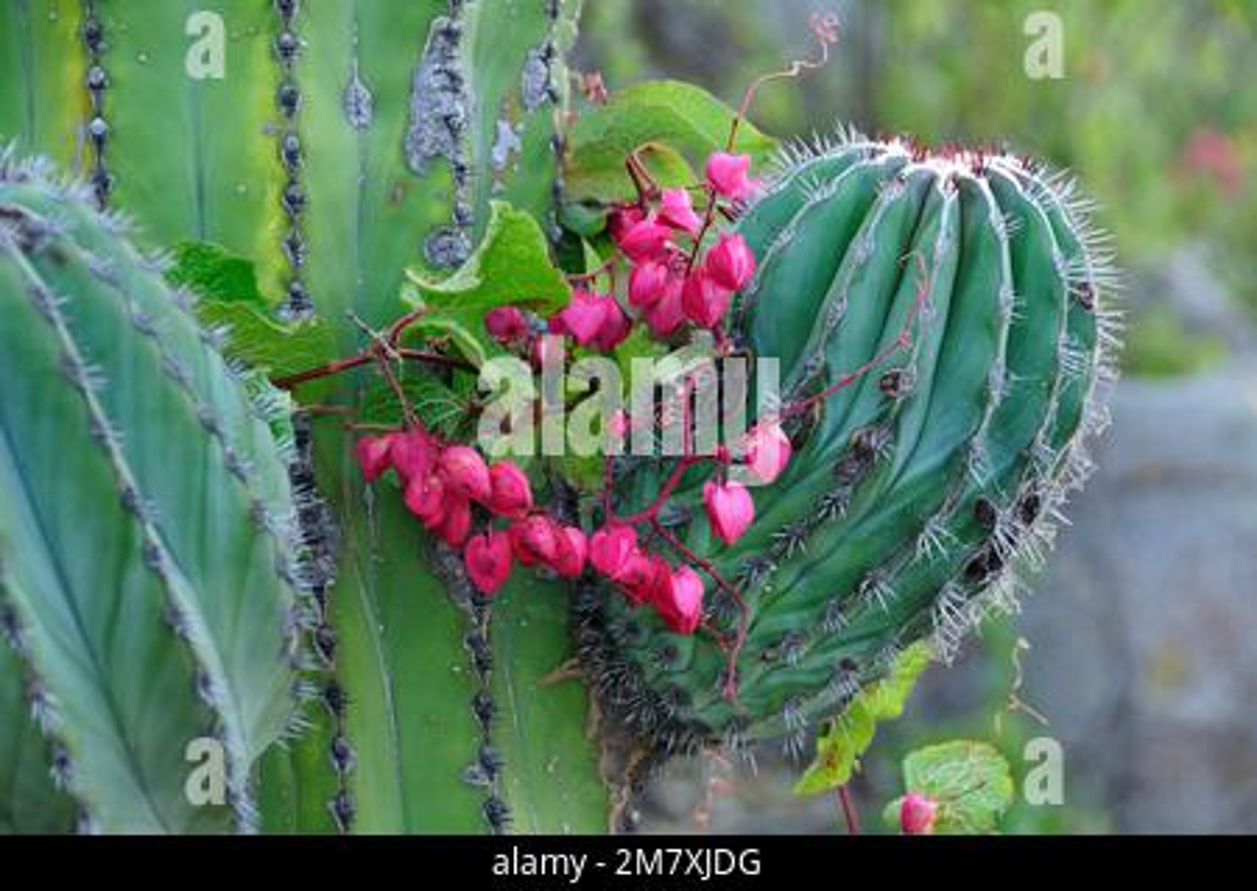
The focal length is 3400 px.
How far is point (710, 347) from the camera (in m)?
0.738
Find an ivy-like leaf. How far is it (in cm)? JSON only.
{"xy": [655, 135], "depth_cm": 80.1}
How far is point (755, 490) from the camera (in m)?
0.741
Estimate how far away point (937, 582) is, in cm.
74.8
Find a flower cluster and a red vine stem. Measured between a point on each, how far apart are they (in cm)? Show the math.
Flower cluster: at (604, 322), depth ≈ 74.6 cm
Red vine stem: at (364, 361), depth ≈ 74.9 cm
Gap in the image plane ≈ 5.4 cm
Depth gap = 74.9 - 74.6 = 0.3 cm
Total distance = sqrt(gap in the image plane^2 + depth gap^2) = sqrt(5.4^2 + 0.3^2) = 5.4 cm
